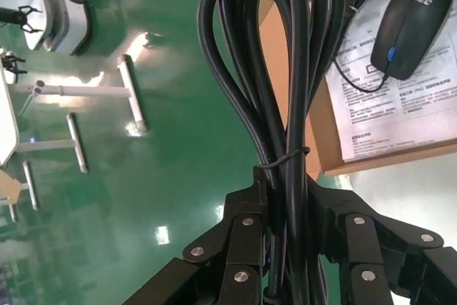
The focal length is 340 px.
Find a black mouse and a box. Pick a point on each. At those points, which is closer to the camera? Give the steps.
Black mouse: pixel (417, 8), depth ≈ 32.3 cm
Box: pixel (324, 162), depth ≈ 43.2 cm
Depths: 32.3 < 43.2
Closer: black mouse
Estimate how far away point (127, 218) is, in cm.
233.3
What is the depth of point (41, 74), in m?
2.79
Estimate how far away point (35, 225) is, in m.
3.38
